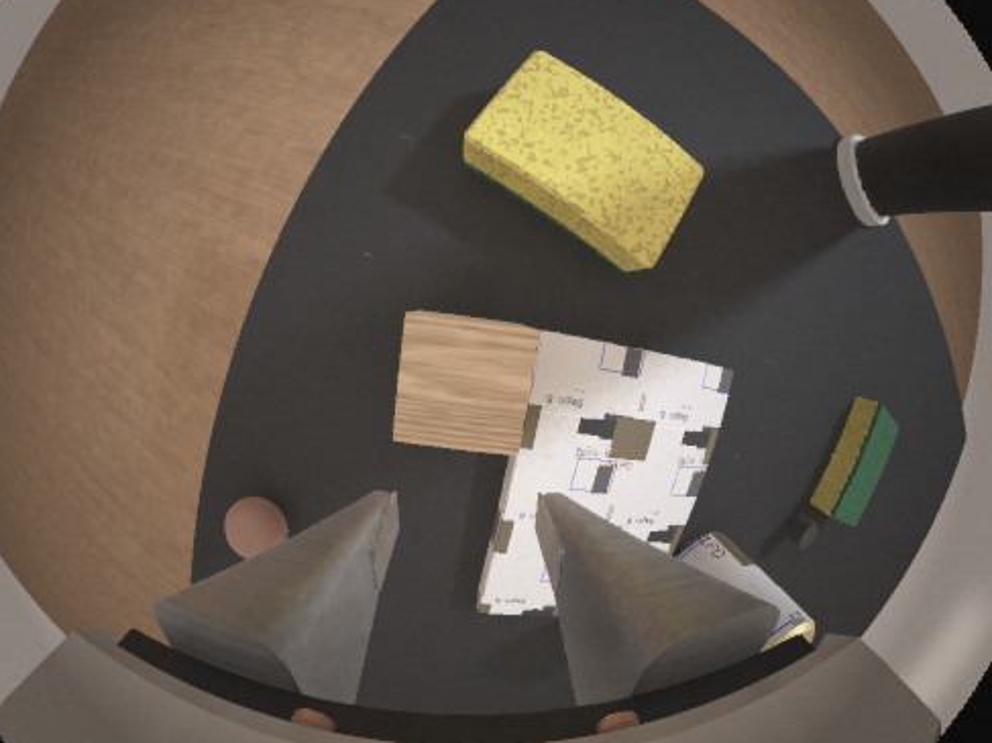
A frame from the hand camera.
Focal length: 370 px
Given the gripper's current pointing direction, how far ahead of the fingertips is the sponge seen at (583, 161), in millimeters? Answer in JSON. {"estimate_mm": 72}
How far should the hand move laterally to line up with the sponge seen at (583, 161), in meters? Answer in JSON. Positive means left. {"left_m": -0.055}
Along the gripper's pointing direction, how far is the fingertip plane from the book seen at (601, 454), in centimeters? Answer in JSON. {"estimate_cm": 9.4}
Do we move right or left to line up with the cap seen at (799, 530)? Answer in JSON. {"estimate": "right"}
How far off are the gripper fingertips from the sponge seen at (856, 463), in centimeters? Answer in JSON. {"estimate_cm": 36.0}
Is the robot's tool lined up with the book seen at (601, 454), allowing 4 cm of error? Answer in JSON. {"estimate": false}
